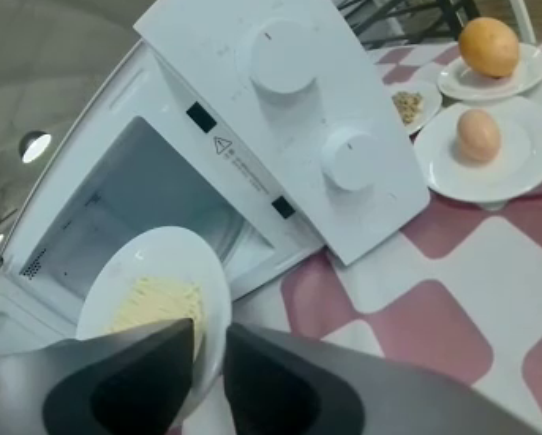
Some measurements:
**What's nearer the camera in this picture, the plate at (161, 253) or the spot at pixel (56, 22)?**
the plate at (161, 253)

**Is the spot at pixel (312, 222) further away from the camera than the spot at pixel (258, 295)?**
nope

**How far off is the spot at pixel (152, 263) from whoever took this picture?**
~150 mm

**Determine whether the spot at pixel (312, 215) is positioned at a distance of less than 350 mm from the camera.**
yep

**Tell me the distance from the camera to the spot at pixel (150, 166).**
~402 mm

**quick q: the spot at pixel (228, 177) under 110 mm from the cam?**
nope

